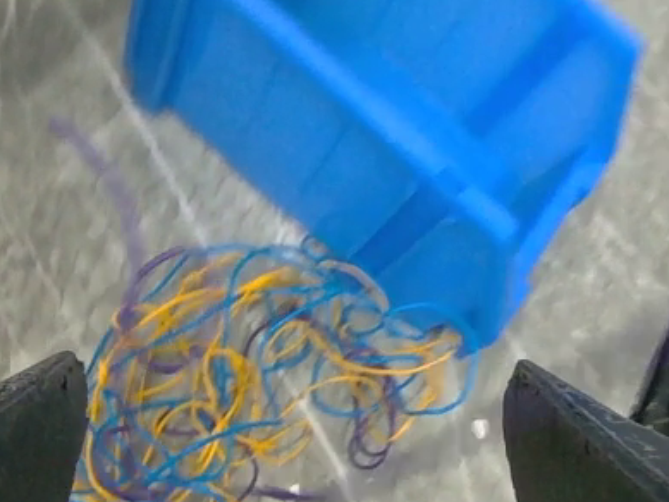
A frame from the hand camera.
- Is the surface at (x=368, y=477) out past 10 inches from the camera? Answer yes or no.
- yes
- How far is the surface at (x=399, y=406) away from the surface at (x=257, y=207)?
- about 4.9 inches
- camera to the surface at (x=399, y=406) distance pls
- about 14.4 inches
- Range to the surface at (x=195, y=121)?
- about 14.7 inches
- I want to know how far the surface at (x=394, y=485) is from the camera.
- about 13.7 inches
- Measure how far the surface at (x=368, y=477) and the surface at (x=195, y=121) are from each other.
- about 7.6 inches
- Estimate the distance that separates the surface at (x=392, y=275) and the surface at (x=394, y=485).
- about 3.9 inches
